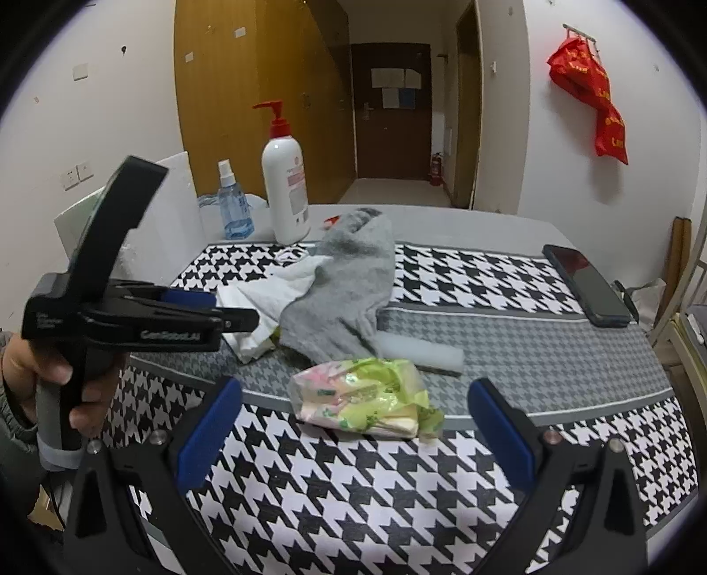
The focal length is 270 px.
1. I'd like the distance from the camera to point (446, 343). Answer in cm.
approximately 21.0 centimetres
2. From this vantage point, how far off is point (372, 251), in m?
approximately 0.230 metres
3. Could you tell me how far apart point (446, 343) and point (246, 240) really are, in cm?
approximately 32.8 centimetres
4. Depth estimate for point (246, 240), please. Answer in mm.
approximately 390 millimetres
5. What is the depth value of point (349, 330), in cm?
approximately 19.5 centimetres
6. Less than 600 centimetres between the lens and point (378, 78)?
yep
